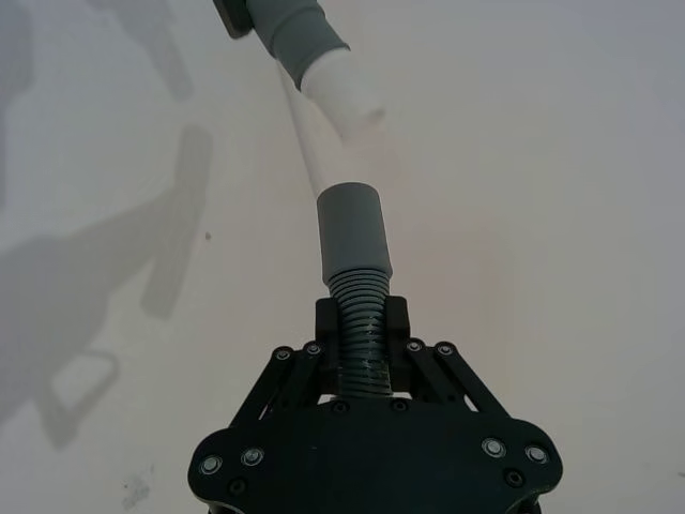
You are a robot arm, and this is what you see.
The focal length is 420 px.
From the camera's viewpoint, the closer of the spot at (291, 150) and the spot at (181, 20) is the spot at (181, 20).
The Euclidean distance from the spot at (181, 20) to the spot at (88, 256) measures 7 inches.
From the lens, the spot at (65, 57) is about 10 inches away.
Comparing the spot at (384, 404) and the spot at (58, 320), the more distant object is the spot at (58, 320).
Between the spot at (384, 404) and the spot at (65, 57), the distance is 11 inches.
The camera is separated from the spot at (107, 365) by 9 inches.
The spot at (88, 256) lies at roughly 10 inches from the camera.
